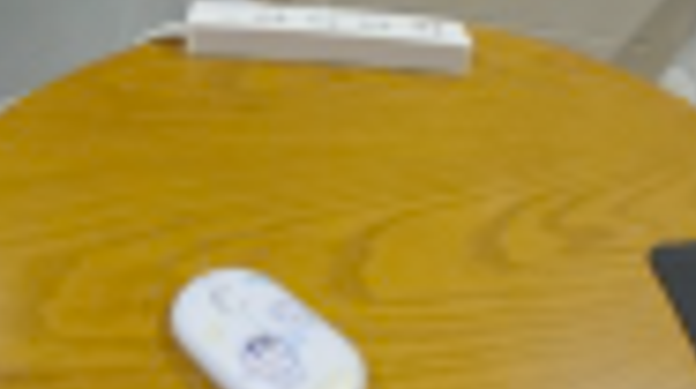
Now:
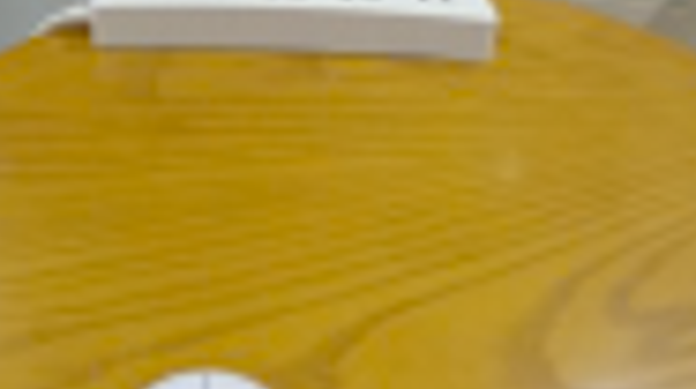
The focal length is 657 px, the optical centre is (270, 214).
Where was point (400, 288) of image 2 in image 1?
[406, 206]
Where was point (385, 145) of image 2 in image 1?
[393, 126]
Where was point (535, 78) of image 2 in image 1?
[498, 87]
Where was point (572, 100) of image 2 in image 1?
[525, 102]
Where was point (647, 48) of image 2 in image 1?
[588, 69]
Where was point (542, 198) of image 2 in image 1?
[499, 161]
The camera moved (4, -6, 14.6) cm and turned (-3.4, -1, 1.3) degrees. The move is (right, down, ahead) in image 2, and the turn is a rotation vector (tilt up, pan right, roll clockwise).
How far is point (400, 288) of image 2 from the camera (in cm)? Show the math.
In image 1: (406, 206)
Lens distortion: small
With the camera's turn undone = (406, 206) rotated by (3.4, 1, -1.3) degrees = (418, 164)
Parallax in y = 164 - 288 = -124 px
Pixels from centre = 164 - 214 = -50 px
Depth = (focal length * move down - pixels from centre * move ahead) / parallax = (657 * (-6) - (-50) * 14.6) / (-124) = (-3942 - (-730)) / (-124) = -3212 / (-124) = 25.9 cm
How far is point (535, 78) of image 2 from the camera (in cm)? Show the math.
In image 1: (498, 87)
Lens distortion: too large to triangulate
Depth ~ 36.0 cm
